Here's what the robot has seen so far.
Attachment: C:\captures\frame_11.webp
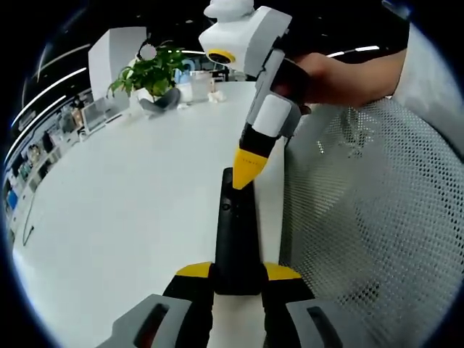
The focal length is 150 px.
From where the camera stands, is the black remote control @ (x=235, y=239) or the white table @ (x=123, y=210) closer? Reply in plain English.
The black remote control @ (x=235, y=239) and the white table @ (x=123, y=210) differ in depth, and the closer of them is the black remote control.
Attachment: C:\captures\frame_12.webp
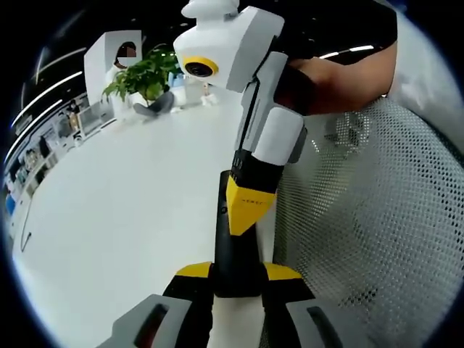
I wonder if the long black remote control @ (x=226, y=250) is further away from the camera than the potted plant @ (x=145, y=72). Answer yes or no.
No.
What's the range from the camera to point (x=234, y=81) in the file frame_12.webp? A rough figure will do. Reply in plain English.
Point (x=234, y=81) in the file frame_12.webp is at a depth of 10 cm.
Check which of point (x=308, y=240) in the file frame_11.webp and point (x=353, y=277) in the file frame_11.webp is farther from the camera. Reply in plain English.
Seen from the camera, of point (x=308, y=240) in the file frame_11.webp and point (x=353, y=277) in the file frame_11.webp the further one is point (x=308, y=240) in the file frame_11.webp.
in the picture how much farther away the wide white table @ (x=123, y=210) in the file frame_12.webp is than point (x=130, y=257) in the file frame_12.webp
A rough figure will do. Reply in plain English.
The wide white table @ (x=123, y=210) in the file frame_12.webp is farther from the camera than point (x=130, y=257) in the file frame_12.webp by 5 cm.
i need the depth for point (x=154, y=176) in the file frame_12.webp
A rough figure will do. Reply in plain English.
Along the camera's viewing axis, point (x=154, y=176) in the file frame_12.webp is 22 cm out.
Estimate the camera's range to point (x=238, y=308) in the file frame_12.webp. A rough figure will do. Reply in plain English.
The depth of point (x=238, y=308) in the file frame_12.webp is 9 cm.
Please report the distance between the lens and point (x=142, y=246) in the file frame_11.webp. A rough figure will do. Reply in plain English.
Relative to the camera, point (x=142, y=246) in the file frame_11.webp sits at a depth of 13 cm.
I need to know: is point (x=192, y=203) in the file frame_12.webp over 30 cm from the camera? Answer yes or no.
No.
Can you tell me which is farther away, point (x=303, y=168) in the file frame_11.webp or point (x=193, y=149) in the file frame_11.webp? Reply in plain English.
Of point (x=303, y=168) in the file frame_11.webp and point (x=193, y=149) in the file frame_11.webp, the more distant from the viewpoint is point (x=193, y=149) in the file frame_11.webp.
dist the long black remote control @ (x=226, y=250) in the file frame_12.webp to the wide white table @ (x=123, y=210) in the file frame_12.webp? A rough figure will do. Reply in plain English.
The estimated distance from the wide white table @ (x=123, y=210) in the file frame_12.webp to the long black remote control @ (x=226, y=250) in the file frame_12.webp is 16 cm.
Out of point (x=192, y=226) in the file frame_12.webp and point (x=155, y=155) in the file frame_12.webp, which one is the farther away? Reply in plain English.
Of point (x=192, y=226) in the file frame_12.webp and point (x=155, y=155) in the file frame_12.webp, the camera is farther from point (x=155, y=155) in the file frame_12.webp.
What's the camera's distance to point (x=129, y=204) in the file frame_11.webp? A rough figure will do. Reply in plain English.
The depth of point (x=129, y=204) in the file frame_11.webp is 17 cm.
